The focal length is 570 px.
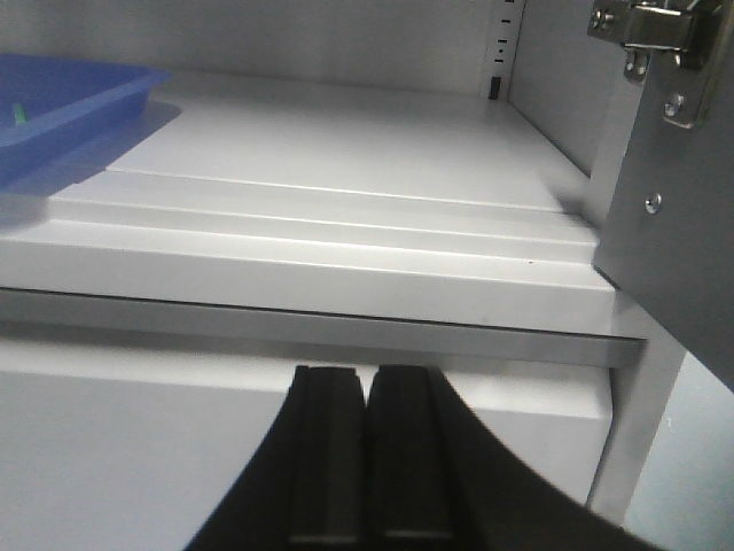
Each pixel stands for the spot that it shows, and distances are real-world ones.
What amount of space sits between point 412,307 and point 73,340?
0.518 feet

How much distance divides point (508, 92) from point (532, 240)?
399 mm

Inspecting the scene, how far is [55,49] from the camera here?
24.76 inches

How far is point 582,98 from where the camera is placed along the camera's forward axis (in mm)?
398

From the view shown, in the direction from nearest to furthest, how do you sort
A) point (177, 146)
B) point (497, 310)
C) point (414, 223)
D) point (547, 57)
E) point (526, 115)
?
1. point (497, 310)
2. point (414, 223)
3. point (177, 146)
4. point (547, 57)
5. point (526, 115)

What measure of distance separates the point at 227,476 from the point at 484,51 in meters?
0.506

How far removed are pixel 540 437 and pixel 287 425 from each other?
0.212 metres

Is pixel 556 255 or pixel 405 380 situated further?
pixel 556 255

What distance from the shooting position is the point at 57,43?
63.1cm

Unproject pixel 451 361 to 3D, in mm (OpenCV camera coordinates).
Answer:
(41, 49, 271)

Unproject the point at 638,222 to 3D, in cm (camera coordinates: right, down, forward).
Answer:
(11.1, -1.5, 23.2)

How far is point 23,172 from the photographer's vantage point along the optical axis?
0.285 m

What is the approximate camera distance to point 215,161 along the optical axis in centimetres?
33.7

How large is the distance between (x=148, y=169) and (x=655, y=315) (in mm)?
261

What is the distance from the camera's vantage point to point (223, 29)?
0.622 meters

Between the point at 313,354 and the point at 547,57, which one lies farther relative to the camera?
the point at 547,57

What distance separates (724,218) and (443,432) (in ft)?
0.474

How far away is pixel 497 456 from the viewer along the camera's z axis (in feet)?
0.288

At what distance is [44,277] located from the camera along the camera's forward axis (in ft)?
0.816

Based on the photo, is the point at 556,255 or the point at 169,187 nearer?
the point at 556,255

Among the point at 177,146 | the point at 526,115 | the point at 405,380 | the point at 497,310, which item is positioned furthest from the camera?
the point at 526,115

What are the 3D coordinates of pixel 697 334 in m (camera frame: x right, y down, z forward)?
(0.112, 0.026, 0.193)

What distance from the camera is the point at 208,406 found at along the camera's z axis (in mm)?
270
